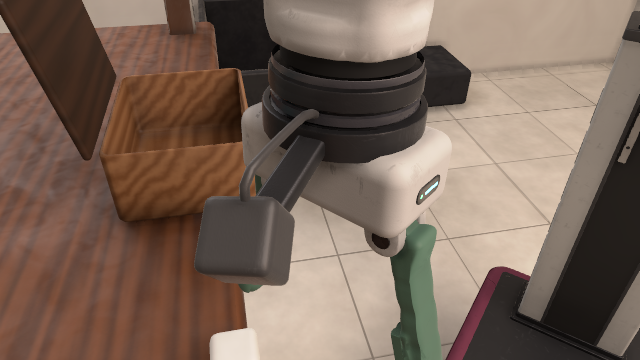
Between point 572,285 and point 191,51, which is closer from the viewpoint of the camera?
point 191,51

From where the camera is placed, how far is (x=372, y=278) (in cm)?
145.7

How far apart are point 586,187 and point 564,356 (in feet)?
1.239

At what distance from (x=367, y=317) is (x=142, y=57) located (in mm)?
900

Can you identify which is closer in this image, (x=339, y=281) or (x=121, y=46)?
(x=121, y=46)

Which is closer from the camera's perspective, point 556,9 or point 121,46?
point 121,46

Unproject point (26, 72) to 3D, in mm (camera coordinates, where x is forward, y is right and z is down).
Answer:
(768, -469, -172)

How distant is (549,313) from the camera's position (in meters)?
0.993

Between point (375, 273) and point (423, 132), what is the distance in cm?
131.8

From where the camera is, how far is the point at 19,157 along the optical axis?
0.570 meters

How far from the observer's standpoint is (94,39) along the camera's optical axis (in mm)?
519

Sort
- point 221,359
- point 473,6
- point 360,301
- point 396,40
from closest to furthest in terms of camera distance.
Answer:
1. point 396,40
2. point 221,359
3. point 360,301
4. point 473,6

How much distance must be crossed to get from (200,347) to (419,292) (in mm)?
213

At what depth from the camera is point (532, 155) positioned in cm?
202.3

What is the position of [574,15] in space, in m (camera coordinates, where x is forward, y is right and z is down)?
(2.629, 1.393, -0.900)

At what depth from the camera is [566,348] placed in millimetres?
986

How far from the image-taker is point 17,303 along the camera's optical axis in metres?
0.395

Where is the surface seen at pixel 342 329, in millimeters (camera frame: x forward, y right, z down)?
(1307, 61, 407)

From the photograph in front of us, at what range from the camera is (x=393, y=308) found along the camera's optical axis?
136.6cm

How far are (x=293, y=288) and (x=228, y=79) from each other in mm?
941

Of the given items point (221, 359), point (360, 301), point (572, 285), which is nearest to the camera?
point (221, 359)

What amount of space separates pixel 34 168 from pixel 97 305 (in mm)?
244

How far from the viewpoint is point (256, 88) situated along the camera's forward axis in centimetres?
154.6
